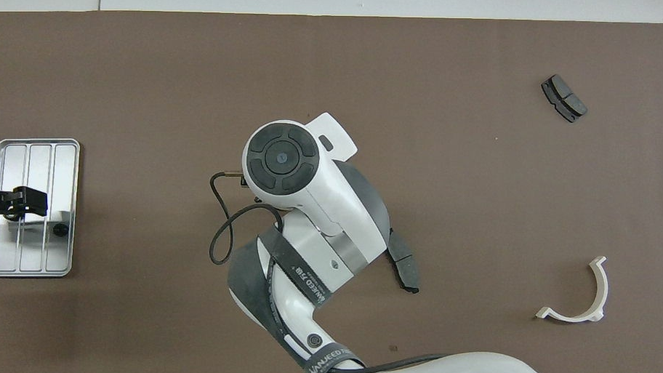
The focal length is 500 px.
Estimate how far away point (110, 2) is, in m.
0.93
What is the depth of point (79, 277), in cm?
85.2
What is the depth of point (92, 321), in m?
0.85
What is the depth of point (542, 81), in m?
0.92
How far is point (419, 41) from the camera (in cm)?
92.7
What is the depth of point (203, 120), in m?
0.90
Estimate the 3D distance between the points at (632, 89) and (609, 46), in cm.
9.2
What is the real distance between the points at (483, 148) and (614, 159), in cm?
23.5
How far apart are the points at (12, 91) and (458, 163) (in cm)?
81.5
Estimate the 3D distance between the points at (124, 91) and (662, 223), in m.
0.99
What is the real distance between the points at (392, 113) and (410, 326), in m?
0.38
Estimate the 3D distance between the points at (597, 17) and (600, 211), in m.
0.37
